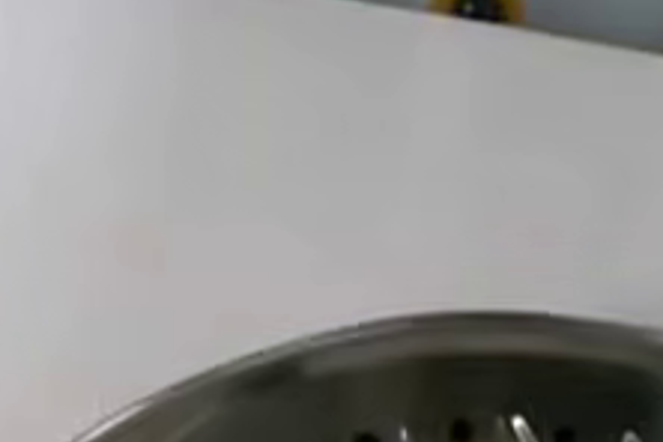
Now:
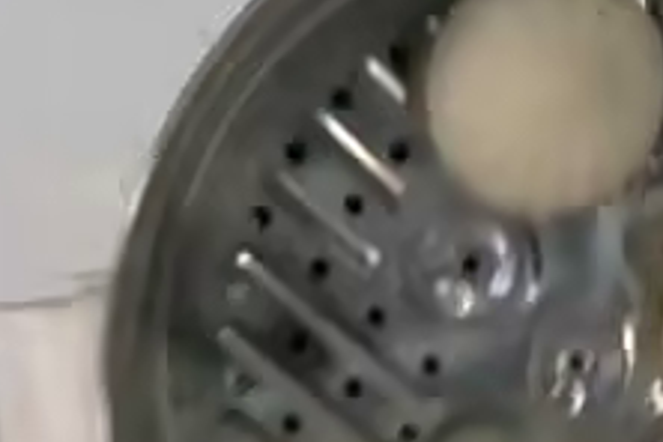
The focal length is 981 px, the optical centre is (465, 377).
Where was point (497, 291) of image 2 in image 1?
out of view
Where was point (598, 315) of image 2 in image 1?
out of view
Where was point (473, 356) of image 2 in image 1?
out of view
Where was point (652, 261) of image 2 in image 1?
out of view
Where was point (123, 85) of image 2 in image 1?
[139, 318]
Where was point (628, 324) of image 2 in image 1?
out of view
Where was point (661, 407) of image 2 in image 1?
out of view
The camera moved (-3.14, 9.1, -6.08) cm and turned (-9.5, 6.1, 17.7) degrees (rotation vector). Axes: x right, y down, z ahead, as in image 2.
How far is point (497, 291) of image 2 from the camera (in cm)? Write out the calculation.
In image 1: out of view, so can't triangulate
Depth by eye ~ 33.4 cm
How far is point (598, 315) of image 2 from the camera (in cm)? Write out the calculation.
In image 1: out of view, so can't triangulate
Depth by eye ~ 34.2 cm
